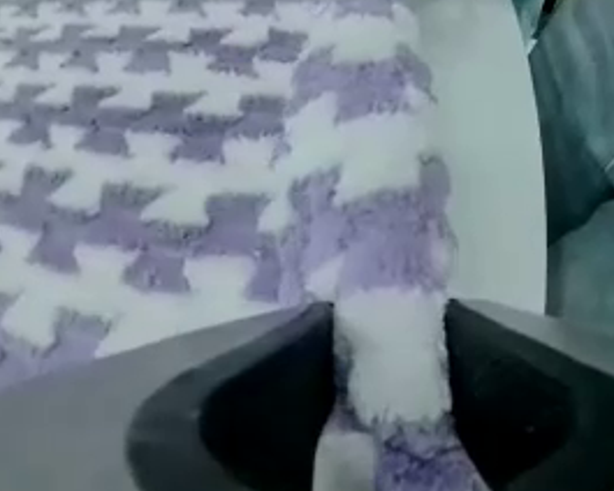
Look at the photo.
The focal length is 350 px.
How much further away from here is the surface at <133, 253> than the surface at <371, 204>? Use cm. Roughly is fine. 4
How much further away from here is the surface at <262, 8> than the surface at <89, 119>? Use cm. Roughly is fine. 3
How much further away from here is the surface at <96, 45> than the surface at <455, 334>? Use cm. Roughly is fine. 9
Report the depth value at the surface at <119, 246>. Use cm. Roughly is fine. 14
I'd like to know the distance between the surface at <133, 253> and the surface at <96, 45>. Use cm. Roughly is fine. 14
